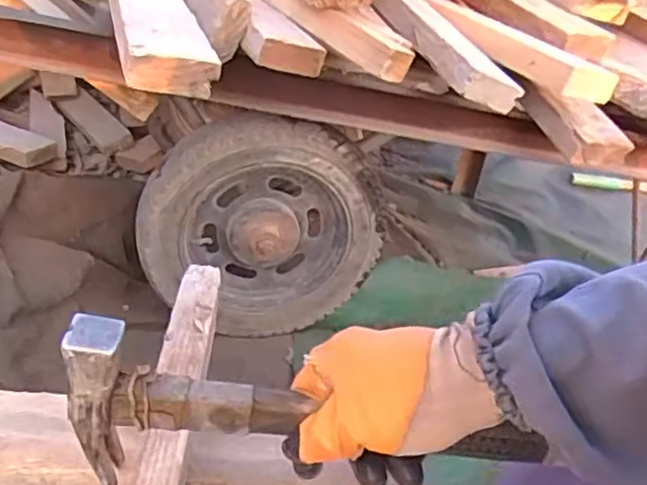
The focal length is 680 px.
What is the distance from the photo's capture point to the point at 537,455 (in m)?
0.430

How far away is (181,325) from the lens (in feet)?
1.930

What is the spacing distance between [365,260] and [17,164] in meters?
0.758

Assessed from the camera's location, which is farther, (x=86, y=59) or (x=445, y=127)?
(x=445, y=127)

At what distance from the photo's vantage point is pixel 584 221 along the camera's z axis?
1.597 meters

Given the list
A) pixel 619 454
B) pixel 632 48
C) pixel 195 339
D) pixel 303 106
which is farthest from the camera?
pixel 632 48

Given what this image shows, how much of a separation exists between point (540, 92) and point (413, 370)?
582mm

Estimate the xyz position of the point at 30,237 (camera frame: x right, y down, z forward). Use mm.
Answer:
(-433, -7, 962)

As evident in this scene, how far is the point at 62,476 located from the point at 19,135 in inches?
39.50

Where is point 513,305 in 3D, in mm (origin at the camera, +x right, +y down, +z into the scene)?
(101, 33, 374)

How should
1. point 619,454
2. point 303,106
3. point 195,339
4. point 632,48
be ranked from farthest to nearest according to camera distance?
point 632,48 → point 303,106 → point 195,339 → point 619,454

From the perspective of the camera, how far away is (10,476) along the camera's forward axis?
54.2 centimetres

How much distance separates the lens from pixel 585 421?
37.1 centimetres

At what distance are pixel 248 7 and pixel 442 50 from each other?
0.239 m

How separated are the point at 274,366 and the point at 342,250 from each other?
8.02 inches

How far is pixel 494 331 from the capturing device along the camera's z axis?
376mm

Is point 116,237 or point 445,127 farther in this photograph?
point 116,237

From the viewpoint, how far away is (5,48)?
76.5cm

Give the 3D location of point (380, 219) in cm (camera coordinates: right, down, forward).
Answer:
(8.3, -3.5, 102.3)

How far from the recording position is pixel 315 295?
1048 mm

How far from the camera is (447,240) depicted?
57.00 inches

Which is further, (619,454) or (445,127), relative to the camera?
(445,127)

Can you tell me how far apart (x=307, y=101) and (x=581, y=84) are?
32.6 centimetres
